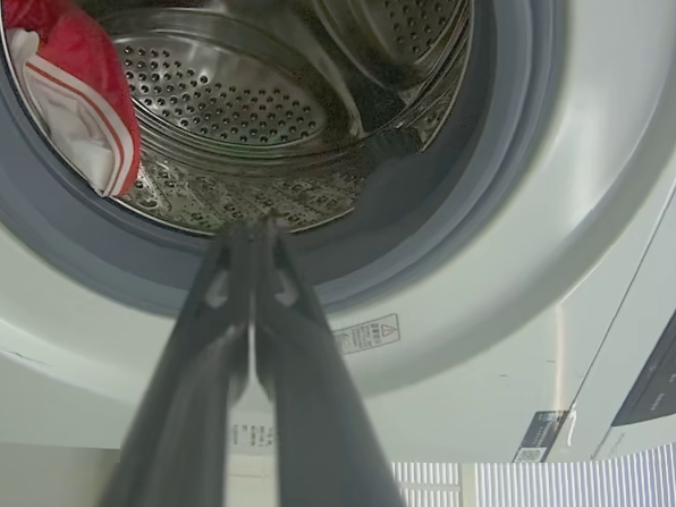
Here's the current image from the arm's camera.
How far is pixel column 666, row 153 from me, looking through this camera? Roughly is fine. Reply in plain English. The camera sees pixel column 666, row 153 at a depth of 32 cm.
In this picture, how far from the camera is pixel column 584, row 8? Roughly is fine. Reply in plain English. Relative to the camera, pixel column 584, row 8 sits at a depth of 28 cm.
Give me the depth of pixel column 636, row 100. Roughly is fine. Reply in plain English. The camera is separated from pixel column 636, row 100 by 31 cm.
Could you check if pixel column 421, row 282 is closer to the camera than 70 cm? Yes
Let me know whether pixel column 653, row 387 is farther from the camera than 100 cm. No
